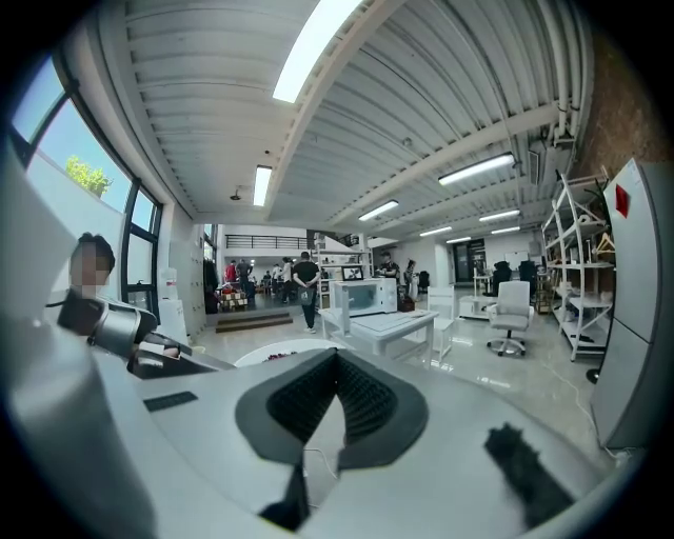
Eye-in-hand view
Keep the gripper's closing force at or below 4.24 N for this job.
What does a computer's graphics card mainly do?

Renders images for the display

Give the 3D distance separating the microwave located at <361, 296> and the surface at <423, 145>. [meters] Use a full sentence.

The actual distance between the microwave located at <361, 296> and the surface at <423, 145> is close to 2.33 meters.

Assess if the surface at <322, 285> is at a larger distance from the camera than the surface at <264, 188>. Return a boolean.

true

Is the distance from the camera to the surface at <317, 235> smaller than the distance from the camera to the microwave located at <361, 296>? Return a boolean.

false

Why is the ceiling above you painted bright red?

The ceiling isn't red; it is white or pale grey.

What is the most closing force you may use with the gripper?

You may use at most 4.24 N of closing force.

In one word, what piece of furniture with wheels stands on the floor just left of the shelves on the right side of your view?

Chair

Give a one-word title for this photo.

Workshop

